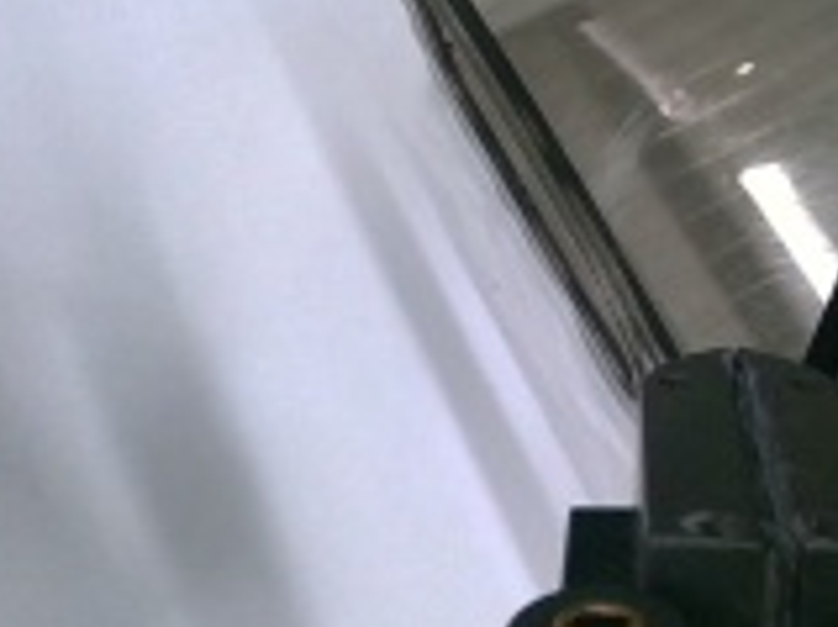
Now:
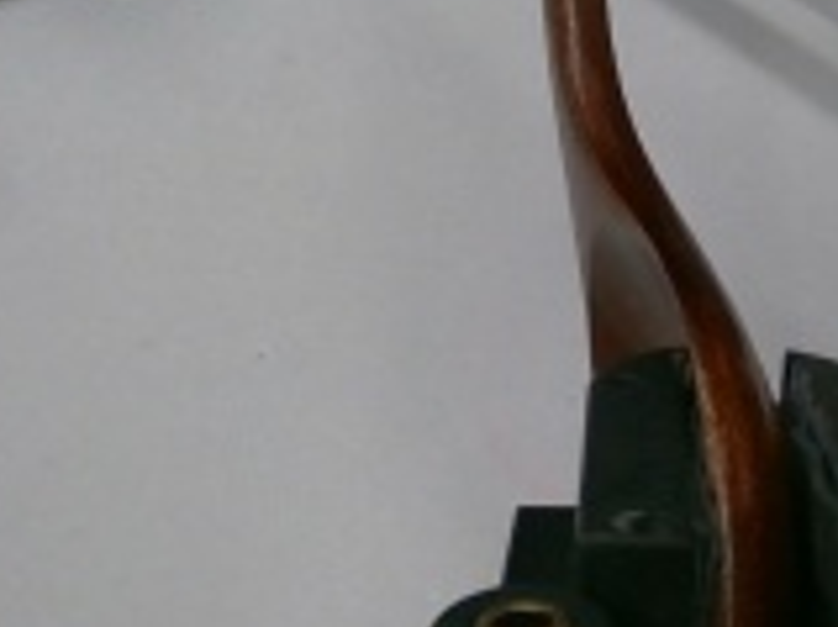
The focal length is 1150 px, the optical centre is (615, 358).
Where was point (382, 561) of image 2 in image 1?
out of view
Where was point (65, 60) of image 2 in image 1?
out of view
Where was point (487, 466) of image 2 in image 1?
out of view
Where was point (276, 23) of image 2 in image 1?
out of view
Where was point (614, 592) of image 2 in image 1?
on the gripper
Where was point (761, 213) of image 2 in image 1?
out of view
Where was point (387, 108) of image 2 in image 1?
out of view
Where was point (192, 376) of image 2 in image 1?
out of view
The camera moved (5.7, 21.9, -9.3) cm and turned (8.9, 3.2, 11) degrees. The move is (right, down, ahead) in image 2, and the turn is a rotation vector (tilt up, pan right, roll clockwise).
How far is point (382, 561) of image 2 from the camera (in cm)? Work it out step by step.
Same point in image 1: out of view, so can't triangulate
Estimated depth ≈ 16.5 cm
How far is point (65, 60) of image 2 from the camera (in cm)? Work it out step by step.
Same point in image 1: out of view, so can't triangulate
Estimated depth ≈ 24.6 cm
